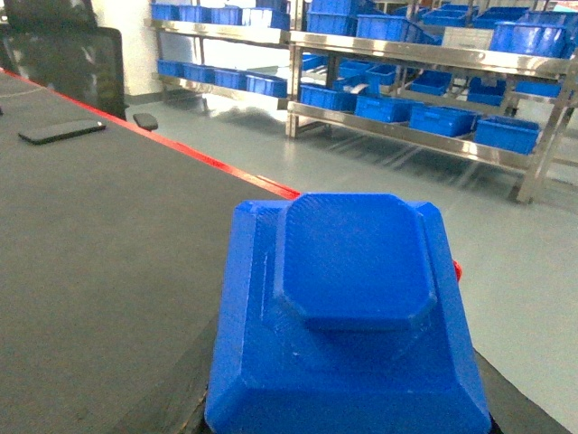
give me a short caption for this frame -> Blue object near the wrist camera
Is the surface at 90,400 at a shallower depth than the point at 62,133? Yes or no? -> Yes
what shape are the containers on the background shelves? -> Rectangular, open-topped
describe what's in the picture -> A blue object fills the foreground over a dark surface with a red edge, with metal shelves of blue bins in the background.
